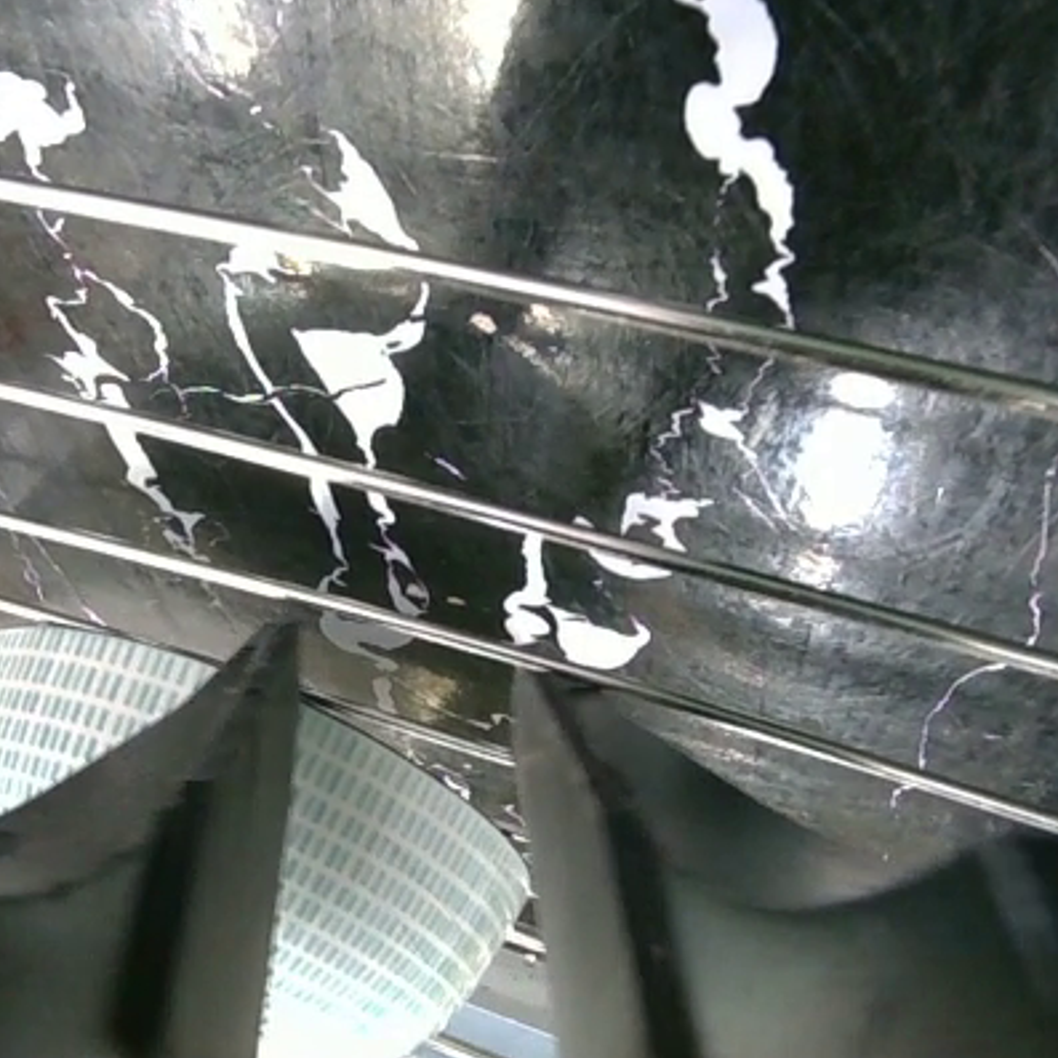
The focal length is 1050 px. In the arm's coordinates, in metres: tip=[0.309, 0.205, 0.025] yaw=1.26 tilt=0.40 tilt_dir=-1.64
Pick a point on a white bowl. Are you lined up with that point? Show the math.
White bowl: at (401, 886)
Spot straight below the gripper: (450, 548)
Gap right in the image ≈ 0.008 m, ignoring height (the point only appears left of the landing spot because of the viewpoint)
Gap up in the image ≈ -0.038 m
Image right, in the arm's axes = (cos(yaw), sin(yaw)) = (cos(1.26), sin(1.26)) = (0.306, 0.952)
Image up, in the arm's axes = (-sin(yaw), cos(yaw)) = (-0.952, 0.306)
Move = gap right × image right + gap up × image up = 0.008 × (0.306, 0.952) + (-0.038) × (-0.952, 0.306) = (0.039, -0.004) m
Target = tip + move = (0.309, 0.205) + (0.039, -0.004) = (0.348, 0.201) m
Length of the move = √(0.039² + (-0.004)²) = 0.039 m
Lined up (within 0.02 m)? 0.039 ≥ 0.02, so no
